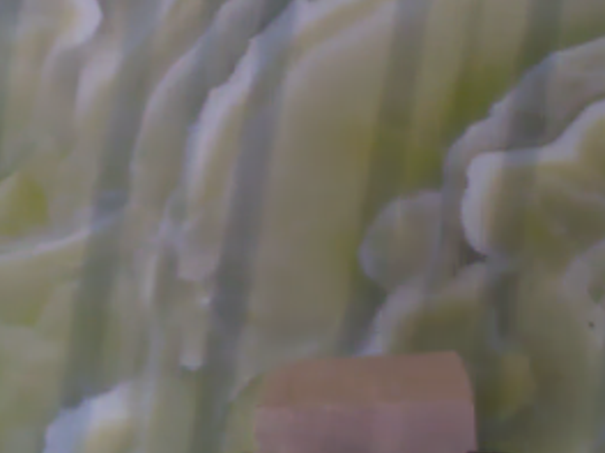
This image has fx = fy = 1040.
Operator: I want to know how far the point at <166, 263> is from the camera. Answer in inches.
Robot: 12.4 in
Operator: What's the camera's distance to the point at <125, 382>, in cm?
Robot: 31.7 cm
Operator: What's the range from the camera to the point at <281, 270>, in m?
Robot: 0.312 m
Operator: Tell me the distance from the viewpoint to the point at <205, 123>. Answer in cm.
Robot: 31.1 cm
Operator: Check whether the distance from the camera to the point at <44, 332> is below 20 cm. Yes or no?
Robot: no
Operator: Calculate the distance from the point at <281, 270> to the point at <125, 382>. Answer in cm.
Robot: 5.7 cm
